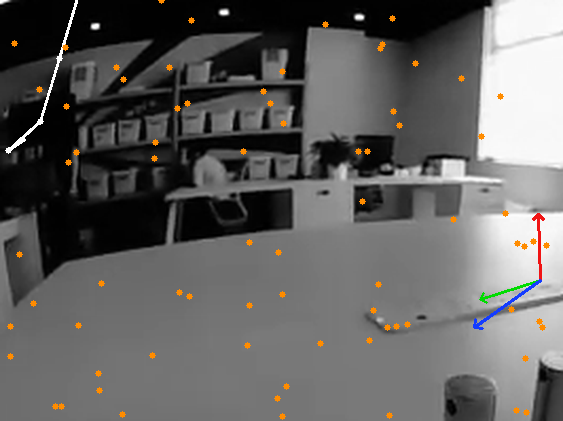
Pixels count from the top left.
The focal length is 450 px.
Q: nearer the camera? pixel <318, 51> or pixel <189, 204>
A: pixel <189, 204>
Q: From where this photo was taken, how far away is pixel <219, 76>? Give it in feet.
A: 17.9 feet
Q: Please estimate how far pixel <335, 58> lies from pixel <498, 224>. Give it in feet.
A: 17.1 feet
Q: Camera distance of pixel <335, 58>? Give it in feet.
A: 18.7 feet
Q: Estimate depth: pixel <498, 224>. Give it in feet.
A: 2.9 feet
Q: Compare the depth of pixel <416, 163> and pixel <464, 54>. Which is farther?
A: pixel <416, 163>
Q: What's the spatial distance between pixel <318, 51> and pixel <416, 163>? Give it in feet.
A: 6.5 feet
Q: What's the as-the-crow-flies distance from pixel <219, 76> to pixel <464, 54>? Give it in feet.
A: 9.5 feet
